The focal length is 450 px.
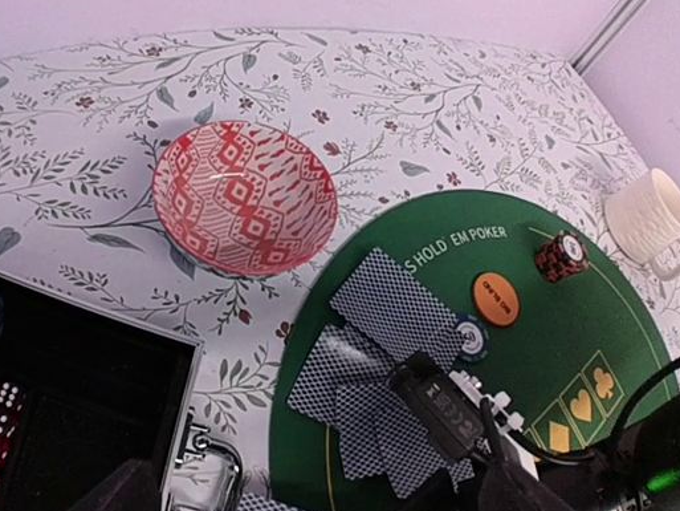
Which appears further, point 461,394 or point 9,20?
point 9,20

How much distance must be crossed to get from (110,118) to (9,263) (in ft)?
0.48

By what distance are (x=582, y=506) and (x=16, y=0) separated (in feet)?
1.74

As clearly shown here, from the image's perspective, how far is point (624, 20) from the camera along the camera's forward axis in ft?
2.15

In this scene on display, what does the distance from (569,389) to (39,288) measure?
0.42 m

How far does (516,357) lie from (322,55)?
0.36 metres

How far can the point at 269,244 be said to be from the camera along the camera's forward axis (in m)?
0.31

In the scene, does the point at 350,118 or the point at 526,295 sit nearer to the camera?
the point at 526,295

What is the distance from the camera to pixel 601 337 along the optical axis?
0.41 meters

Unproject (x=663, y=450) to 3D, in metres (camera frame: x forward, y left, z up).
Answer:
(0.145, -0.137, -0.081)

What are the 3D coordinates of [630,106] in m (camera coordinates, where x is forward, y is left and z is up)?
(0.714, -0.558, 0.283)

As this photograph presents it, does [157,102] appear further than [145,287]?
Yes

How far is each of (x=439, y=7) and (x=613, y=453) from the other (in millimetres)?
541

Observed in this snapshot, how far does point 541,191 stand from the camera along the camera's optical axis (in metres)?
0.48

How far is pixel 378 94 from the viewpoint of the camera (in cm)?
45.4

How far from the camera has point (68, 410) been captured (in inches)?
8.36

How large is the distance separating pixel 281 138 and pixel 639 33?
767 millimetres

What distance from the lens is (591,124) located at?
637 millimetres

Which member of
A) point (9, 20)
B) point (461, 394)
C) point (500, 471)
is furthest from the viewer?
point (9, 20)

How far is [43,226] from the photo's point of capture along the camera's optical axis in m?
0.27

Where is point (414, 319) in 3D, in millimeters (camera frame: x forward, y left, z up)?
(330, -55, -47)

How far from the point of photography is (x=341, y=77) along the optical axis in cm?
44.7

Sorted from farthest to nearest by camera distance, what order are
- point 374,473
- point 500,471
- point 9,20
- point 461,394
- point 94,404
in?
point 9,20, point 374,473, point 94,404, point 461,394, point 500,471
